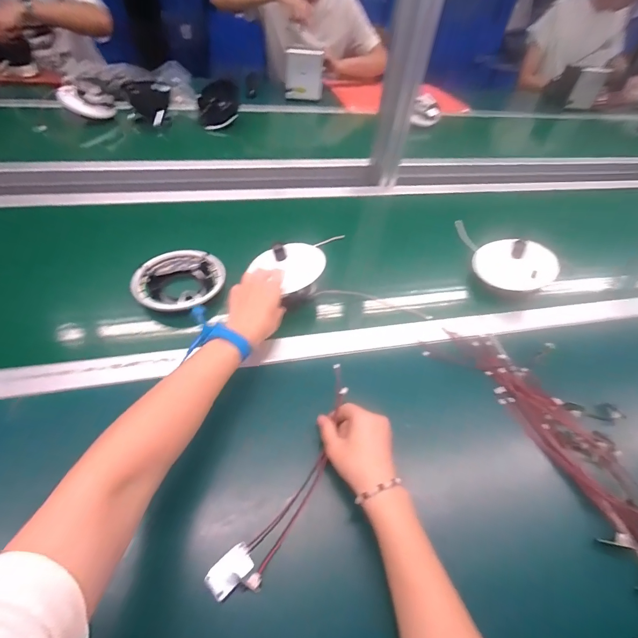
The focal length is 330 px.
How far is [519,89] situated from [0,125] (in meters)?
2.207

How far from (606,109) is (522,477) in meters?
1.960

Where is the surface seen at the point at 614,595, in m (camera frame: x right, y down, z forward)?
(0.298, 0.279, 0.334)

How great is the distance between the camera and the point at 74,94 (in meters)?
0.869

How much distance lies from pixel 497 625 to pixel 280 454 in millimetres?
316

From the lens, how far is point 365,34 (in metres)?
1.345

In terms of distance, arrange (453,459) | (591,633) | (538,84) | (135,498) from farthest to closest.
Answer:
(538,84) → (453,459) → (591,633) → (135,498)

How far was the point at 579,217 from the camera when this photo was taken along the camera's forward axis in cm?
134.7

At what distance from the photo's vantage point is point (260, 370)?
1.425 ft

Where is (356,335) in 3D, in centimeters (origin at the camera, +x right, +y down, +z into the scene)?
(6.0, 2.7, 52.4)

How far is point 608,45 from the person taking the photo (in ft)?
5.017

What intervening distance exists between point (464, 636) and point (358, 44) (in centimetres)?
177.2

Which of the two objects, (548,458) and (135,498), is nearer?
(135,498)

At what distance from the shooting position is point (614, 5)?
1406 mm

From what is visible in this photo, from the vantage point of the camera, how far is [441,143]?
179.1cm

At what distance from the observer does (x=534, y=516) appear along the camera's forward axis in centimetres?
40.3

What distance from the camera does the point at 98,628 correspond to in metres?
0.296

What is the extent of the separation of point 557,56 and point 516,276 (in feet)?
5.490

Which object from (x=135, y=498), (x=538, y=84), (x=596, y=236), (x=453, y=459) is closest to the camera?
(x=135, y=498)

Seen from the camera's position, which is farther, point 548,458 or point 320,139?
point 320,139

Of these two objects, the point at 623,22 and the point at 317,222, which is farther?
the point at 623,22

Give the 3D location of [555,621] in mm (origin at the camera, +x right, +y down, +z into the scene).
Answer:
(254, 325, 356)

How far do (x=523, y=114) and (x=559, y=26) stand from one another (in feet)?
1.092
